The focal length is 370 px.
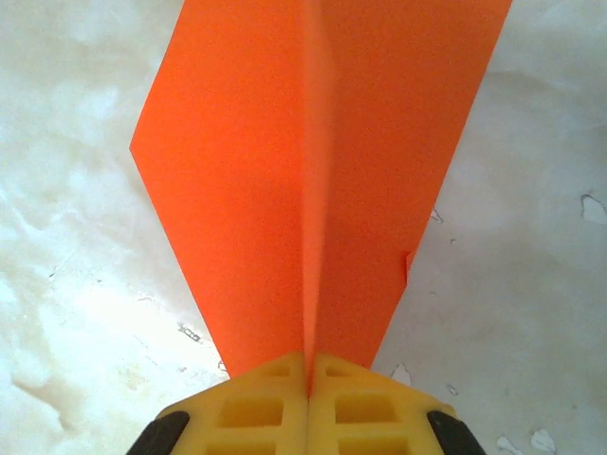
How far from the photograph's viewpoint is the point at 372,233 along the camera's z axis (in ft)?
0.381

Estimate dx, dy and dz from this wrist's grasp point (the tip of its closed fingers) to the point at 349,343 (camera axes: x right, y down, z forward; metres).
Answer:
(0.014, 0.000, 0.023)

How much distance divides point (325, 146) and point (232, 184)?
3.2 centimetres

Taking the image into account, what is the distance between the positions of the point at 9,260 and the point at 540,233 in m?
0.172

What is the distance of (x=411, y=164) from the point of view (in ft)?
0.378

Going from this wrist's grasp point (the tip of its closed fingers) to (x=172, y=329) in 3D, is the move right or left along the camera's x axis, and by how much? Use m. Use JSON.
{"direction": "left", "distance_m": 0.043}

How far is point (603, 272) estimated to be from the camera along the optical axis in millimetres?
113

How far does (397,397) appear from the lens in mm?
69

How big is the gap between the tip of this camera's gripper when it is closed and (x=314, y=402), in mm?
27

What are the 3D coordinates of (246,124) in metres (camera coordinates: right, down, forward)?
(-0.018, -0.034, 0.118)

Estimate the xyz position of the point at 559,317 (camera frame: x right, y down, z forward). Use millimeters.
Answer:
(79, 26, 114)

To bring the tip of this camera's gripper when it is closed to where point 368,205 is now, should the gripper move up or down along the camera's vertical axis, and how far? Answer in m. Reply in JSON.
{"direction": "up", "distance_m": 0.043}

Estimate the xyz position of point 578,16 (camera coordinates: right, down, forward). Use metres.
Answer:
(0.084, -0.066, 0.113)

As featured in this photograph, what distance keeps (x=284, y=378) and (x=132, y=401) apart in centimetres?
7.4

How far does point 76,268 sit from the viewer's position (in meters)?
0.122

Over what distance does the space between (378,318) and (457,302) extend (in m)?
0.025

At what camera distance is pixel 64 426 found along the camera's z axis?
0.123 m

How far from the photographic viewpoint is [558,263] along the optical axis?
0.114m

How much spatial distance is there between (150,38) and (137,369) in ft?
0.355

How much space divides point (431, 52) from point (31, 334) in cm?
15.8

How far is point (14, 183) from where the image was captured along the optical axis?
12.3 cm

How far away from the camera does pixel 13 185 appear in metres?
0.123
